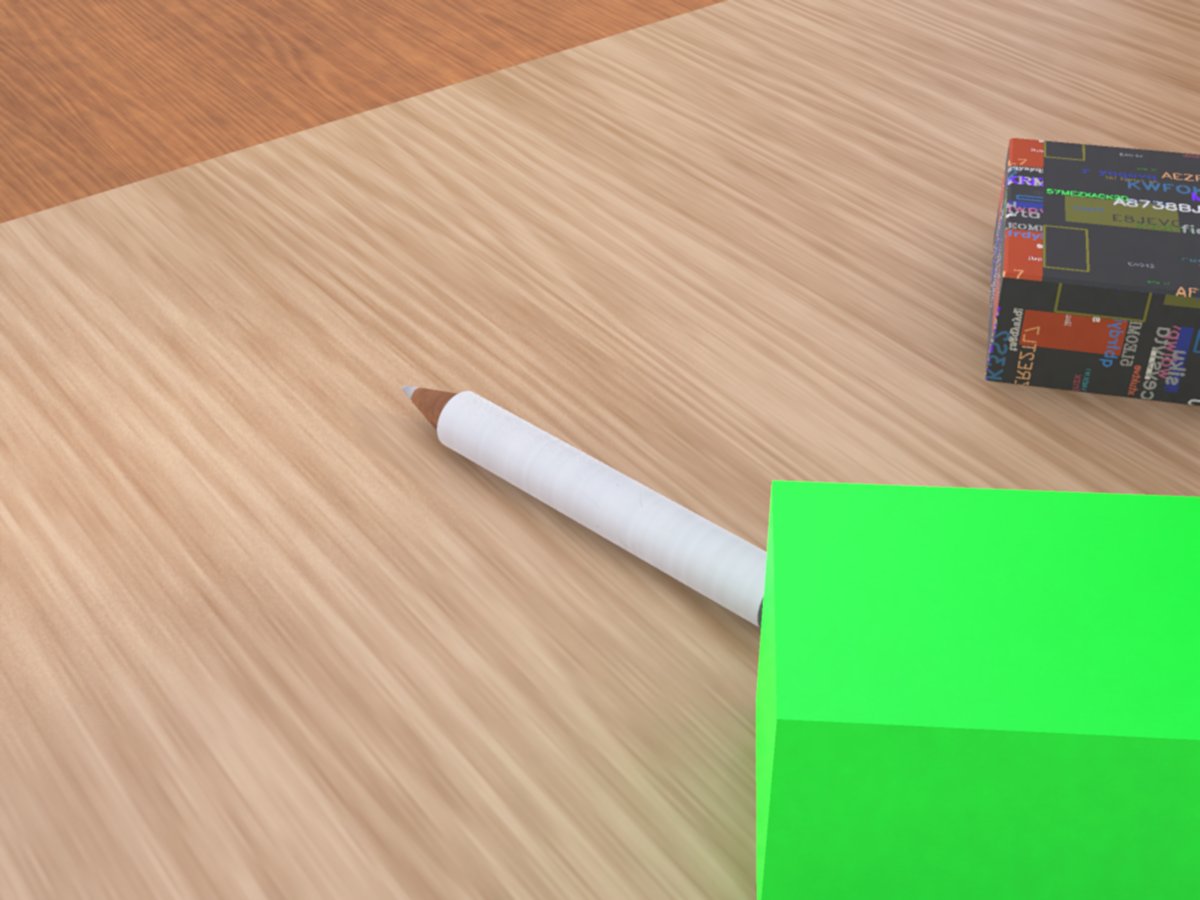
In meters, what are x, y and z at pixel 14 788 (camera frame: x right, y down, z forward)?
(-0.102, 0.059, 0.264)

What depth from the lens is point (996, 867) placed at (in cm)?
22.0

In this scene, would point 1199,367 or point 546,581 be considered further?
point 1199,367

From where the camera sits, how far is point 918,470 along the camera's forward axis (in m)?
0.331

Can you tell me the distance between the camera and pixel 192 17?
2553 mm

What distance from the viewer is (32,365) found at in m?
0.367

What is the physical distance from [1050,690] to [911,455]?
0.131 meters

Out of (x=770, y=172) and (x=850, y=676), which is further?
(x=770, y=172)

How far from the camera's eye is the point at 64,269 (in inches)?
15.86

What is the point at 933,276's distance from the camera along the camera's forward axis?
39.5 centimetres

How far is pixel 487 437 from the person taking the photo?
323mm

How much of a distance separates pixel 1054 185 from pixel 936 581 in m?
0.178

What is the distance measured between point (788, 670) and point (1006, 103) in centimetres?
31.6

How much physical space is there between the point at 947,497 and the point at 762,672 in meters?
0.043

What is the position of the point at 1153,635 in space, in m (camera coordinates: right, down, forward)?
(0.079, 0.026, 0.217)

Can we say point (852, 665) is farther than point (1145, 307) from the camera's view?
No

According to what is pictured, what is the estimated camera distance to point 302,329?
1.241 feet
